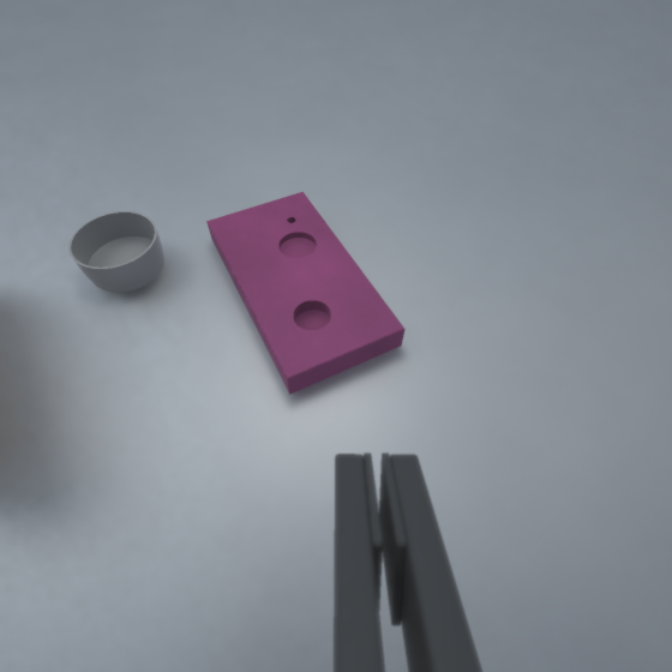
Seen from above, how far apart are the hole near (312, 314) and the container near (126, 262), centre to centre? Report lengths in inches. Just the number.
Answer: 5
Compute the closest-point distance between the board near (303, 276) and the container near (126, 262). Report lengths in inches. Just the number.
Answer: 1
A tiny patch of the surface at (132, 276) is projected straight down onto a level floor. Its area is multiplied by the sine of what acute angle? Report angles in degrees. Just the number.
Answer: 6
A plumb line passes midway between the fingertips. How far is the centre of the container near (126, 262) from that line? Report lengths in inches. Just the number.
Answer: 8
